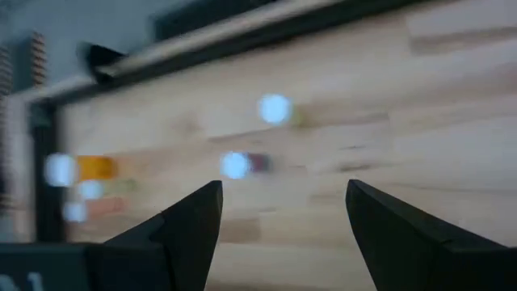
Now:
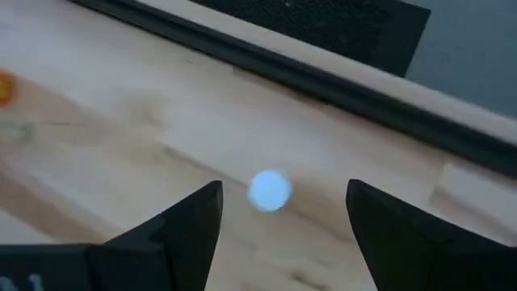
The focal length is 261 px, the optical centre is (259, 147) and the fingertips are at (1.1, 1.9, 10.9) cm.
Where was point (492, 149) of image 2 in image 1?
out of view
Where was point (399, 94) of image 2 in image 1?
out of view
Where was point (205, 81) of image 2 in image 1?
[213, 80]
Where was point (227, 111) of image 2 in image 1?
[236, 89]
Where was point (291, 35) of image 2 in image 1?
[236, 12]
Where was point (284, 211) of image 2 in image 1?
[306, 128]
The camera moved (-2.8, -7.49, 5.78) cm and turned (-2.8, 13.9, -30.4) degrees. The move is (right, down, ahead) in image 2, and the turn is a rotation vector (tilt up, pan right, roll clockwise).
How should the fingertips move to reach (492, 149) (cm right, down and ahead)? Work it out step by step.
Match in image 1: out of view, so can't triangulate
Estimated depth ≈ 20.0 cm
Right of the camera ≈ 18.1 cm
Down from the camera ≈ 0.2 cm
Offset = (right, down, depth) - fingertips = (18.1, 0.2, 20.0) - (1.1, 1.9, 10.9) = (17.0, -1.7, 9.1) cm
Between the fingers? no
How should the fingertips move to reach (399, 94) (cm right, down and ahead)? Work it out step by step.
Match in image 1: out of view, so can't triangulate
Estimated depth ≈ 21.3 cm
Right of the camera = (x - centre x) × depth / focal length = (399 - 259) × 21.3 / 261 = 11.4 cm
Down from the camera = (y - centre y) × depth / focal length = (94 - 147) × 21.3 / 261 = -4.3 cm
Offset = (right, down, depth) - fingertips = (11.4, -4.3, 21.3) - (1.1, 1.9, 10.9) = (10.3, -6.2, 10.4) cm
Between the fingers? no
